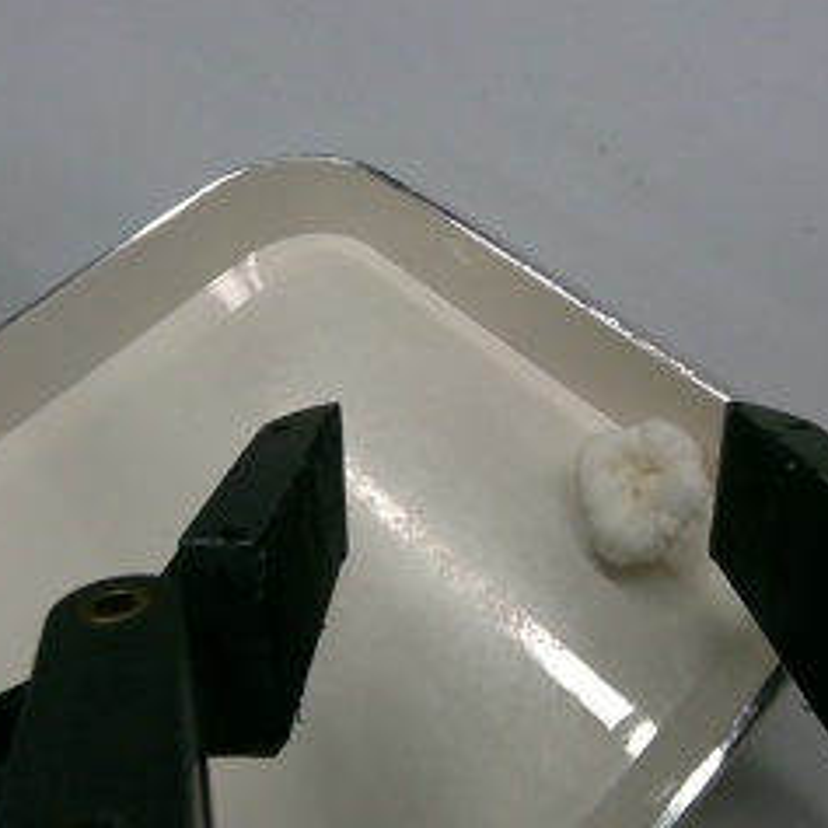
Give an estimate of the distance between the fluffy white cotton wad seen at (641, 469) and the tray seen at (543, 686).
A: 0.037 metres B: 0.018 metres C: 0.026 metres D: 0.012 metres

A

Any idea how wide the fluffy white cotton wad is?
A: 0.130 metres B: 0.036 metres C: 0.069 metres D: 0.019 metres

D

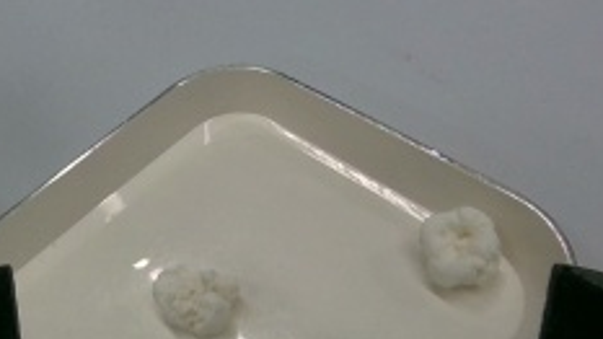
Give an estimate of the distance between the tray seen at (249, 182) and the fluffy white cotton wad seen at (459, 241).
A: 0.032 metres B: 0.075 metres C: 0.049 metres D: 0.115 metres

B

